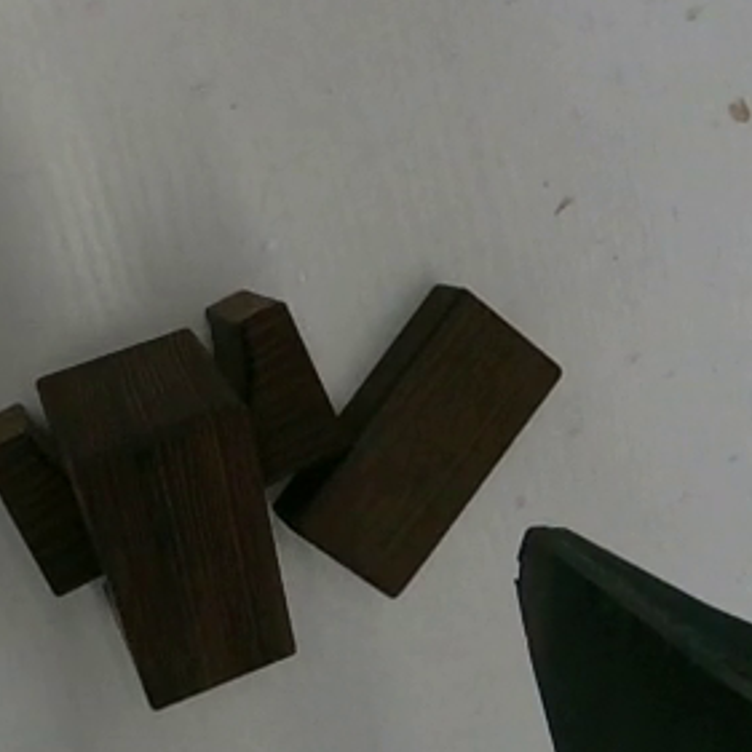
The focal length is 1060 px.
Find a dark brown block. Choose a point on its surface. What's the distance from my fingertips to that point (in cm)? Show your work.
Where the fingertips would meet: pixel (222, 526), depth ≈ 14.9 cm
Dark brown block: pixel (458, 384), depth ≈ 21.0 cm
Ahead = object depth - fingertip depth = 21.0 - 14.9 = 6.1 cm
Right of the fingertips ≈ 4.6 cm
Down from the fingertips ≈ -2.1 cm
Total distance = √(ahead² + right² + down²) = √(6.1² + 4.6² + (-2.1)²) = 7.9 cm
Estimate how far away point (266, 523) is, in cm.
17.9
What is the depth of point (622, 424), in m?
0.234
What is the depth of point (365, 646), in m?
0.230
